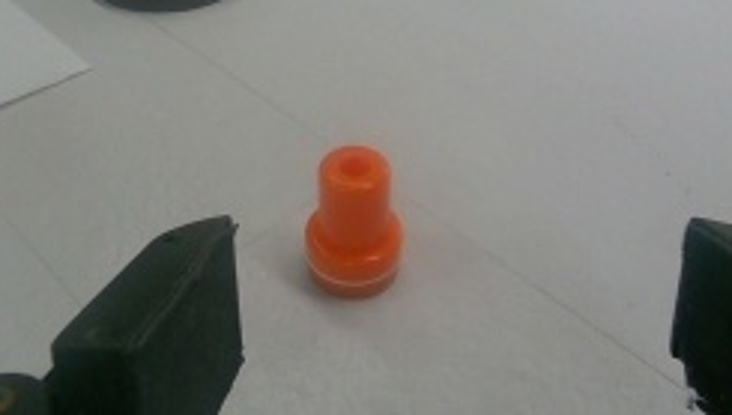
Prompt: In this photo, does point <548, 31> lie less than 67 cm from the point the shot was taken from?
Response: Yep.

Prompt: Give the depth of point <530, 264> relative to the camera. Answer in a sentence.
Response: It's about 18.8 cm away.

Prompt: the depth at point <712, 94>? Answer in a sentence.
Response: I'd estimate 25.1 cm.

